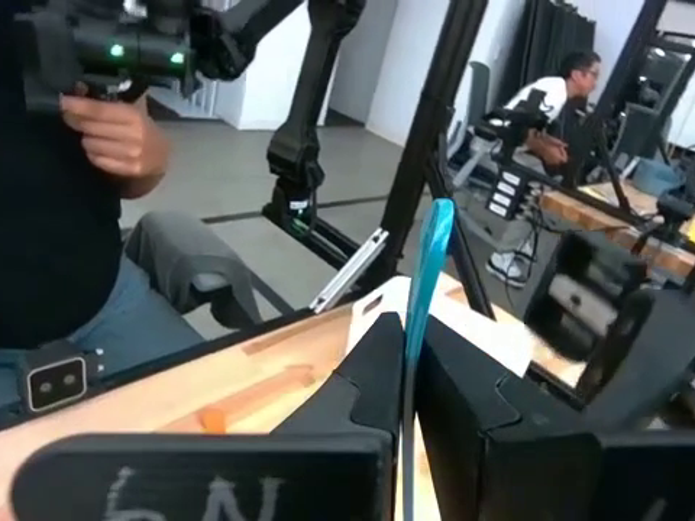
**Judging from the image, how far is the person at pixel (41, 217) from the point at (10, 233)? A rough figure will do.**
around 3 cm

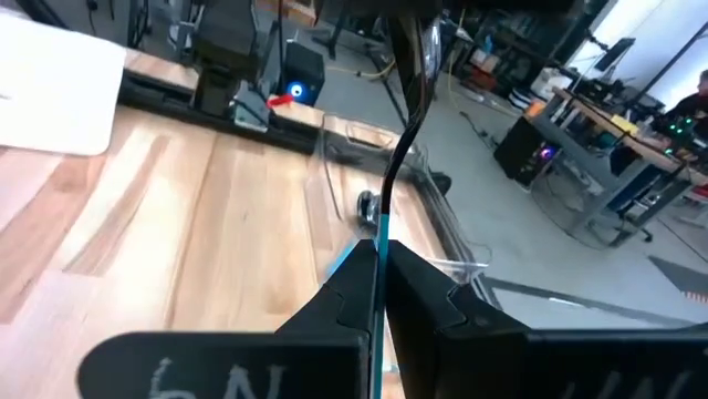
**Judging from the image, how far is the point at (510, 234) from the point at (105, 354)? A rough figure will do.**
around 280 cm

